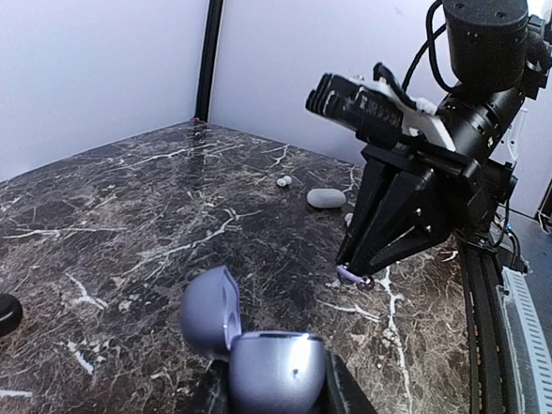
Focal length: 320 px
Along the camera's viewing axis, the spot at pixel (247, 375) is 7.2 centimetres out.
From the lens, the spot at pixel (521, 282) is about 39.8 centimetres away.
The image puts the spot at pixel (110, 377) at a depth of 20.1 centimetres.
